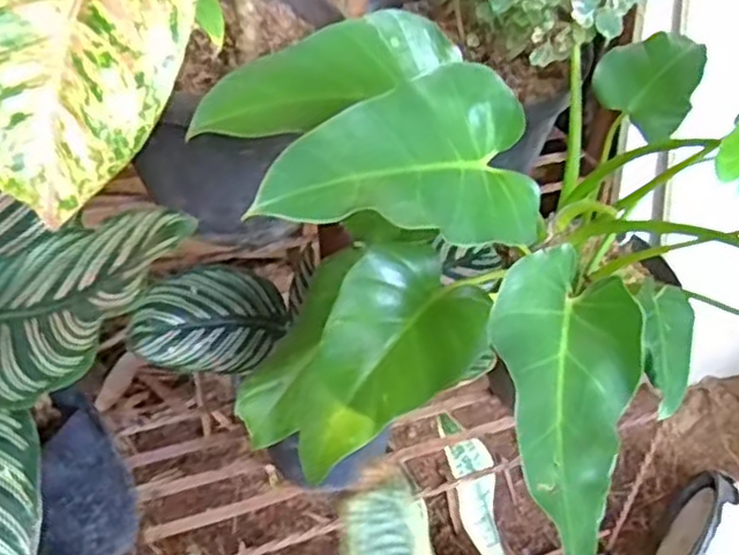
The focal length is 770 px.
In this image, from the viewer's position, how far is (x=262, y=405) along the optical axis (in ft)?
1.962

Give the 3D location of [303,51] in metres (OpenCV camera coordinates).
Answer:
(-0.040, -0.145, 0.537)

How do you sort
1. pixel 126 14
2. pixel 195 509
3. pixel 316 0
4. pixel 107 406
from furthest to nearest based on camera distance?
1. pixel 107 406
2. pixel 195 509
3. pixel 316 0
4. pixel 126 14

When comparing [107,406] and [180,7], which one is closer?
[180,7]

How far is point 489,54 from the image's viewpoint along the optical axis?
80.5cm

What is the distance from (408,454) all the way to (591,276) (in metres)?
0.276

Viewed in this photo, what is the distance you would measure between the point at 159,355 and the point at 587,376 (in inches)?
14.34

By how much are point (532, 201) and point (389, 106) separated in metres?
0.120

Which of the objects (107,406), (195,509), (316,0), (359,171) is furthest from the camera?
(107,406)

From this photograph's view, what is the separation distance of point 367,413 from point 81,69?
26.3 centimetres

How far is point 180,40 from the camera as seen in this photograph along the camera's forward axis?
1.532 feet

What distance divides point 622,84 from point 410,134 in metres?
0.327

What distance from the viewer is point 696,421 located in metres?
1.259

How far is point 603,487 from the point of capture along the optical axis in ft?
1.383

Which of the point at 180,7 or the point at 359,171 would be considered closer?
the point at 359,171

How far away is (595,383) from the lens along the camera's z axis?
46.2 cm

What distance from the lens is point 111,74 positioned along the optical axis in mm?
462

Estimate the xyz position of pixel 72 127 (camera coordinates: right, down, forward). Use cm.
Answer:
(-16.2, -8.0, 46.4)

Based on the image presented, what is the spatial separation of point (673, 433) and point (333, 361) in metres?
0.893

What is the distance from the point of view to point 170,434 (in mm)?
1270

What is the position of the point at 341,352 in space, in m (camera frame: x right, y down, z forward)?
(-0.017, 0.055, 0.538)

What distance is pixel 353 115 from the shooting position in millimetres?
410
